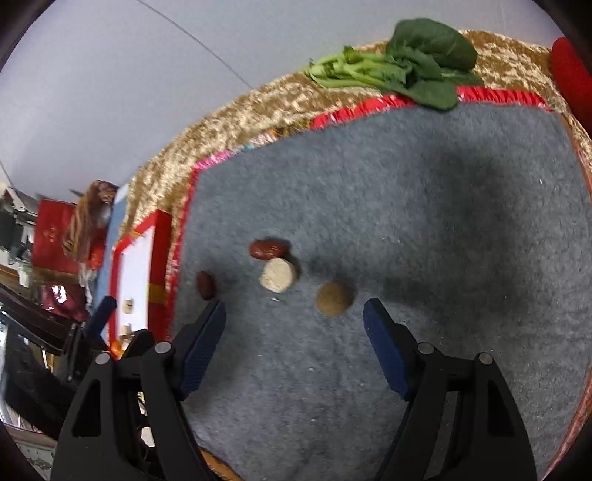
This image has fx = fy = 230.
Question: From this vantage point, how far off is the spot at pixel (306, 68)?
Answer: 20.5 centimetres

Question: Range to the spot at pixel (107, 164)?
Answer: 46.8 centimetres

Question: Given the spot at pixel (453, 103) and the spot at pixel (272, 63), return the one farther from the camera.
Answer: the spot at pixel (272, 63)

